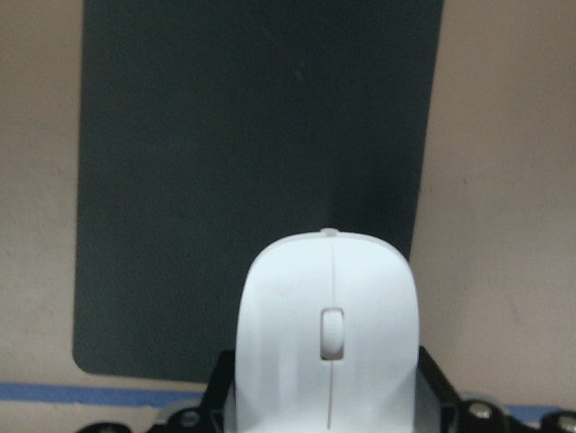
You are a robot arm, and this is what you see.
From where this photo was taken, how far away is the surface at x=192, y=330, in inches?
The depth is 8.4 inches.
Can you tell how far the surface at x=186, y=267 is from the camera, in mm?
Depth: 208 millimetres.
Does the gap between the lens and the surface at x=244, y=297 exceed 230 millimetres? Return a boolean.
false
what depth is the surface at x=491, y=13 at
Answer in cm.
About 19.6 centimetres.
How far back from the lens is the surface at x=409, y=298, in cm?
Roughly 13.1 centimetres from the viewpoint.
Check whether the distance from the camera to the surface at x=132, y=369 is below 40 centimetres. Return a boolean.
true
